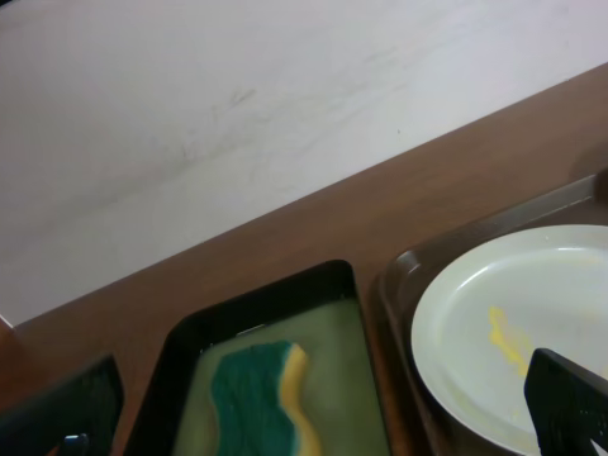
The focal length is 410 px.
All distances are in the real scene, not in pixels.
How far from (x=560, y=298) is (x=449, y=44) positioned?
0.41m

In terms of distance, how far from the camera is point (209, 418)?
1.103 ft

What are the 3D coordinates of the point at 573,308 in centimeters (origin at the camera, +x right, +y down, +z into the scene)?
(18.5, 5.5, 27.1)

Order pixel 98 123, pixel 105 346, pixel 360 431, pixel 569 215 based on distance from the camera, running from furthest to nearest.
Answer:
pixel 98 123 → pixel 105 346 → pixel 569 215 → pixel 360 431

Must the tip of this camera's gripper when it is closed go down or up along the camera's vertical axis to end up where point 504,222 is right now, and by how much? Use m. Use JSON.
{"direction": "up", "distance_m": 0.039}

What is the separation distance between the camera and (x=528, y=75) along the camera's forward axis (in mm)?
580

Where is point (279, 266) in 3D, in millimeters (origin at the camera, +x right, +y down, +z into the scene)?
(-29, 46, 497)

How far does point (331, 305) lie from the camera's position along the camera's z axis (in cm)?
38.7

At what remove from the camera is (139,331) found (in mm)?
513

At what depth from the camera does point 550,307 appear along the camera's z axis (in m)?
0.28

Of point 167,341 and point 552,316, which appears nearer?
point 552,316

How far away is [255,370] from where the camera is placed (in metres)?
0.31

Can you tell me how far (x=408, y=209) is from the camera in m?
0.48

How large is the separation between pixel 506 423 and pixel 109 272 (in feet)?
2.05

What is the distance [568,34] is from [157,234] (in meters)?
0.67

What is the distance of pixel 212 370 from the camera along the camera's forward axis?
0.38 metres

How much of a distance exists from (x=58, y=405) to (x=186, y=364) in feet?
1.11

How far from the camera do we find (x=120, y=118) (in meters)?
0.57

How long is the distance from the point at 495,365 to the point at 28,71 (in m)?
0.63

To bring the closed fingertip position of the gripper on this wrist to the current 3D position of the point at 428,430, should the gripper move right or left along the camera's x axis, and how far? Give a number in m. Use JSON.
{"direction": "right", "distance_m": 0.069}

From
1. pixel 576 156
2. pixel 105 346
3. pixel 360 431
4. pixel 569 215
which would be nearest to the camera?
pixel 360 431

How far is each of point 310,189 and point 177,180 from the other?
0.20 m

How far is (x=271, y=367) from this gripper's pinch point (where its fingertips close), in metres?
0.23

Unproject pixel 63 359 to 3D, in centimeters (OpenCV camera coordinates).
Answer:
(-30.3, 16.6, 53.4)

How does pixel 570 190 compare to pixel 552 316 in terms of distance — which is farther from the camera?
pixel 570 190

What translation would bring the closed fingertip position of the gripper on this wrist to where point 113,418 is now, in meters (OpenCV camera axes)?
(-0.048, 0.009, 0.000)

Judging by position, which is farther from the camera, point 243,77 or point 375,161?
point 375,161
